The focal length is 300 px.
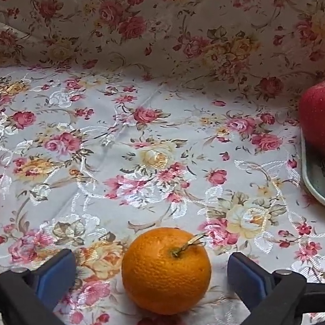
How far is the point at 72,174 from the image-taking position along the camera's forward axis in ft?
0.665

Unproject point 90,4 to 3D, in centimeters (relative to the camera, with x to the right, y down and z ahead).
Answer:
(-7.7, -17.4, 29.3)

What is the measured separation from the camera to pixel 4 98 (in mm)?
270

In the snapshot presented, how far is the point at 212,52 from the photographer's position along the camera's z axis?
294mm

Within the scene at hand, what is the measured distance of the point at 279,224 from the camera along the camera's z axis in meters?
0.186

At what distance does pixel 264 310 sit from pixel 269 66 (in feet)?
0.896

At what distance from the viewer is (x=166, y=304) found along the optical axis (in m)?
0.123

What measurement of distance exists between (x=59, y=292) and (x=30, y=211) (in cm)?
8.2

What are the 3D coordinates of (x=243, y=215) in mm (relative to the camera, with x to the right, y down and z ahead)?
(52, 34, 190)

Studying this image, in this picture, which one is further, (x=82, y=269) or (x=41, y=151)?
(x=41, y=151)

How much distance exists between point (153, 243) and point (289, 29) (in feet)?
0.800

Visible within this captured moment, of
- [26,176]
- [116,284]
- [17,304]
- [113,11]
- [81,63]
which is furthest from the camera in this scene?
[81,63]

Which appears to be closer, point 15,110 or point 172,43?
point 15,110

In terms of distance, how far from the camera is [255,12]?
0.259 metres

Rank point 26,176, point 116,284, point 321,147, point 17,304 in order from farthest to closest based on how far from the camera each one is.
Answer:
point 321,147
point 26,176
point 116,284
point 17,304

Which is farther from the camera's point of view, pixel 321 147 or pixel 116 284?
pixel 321 147

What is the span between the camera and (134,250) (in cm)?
13.2

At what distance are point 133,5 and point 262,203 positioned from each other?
0.229m

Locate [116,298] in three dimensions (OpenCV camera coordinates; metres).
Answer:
(-0.023, 0.069, 0.142)

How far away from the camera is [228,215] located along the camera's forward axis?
0.189 meters

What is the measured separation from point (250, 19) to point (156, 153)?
0.552 ft

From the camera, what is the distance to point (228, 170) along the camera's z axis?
0.220 metres

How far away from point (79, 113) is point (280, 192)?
0.580ft
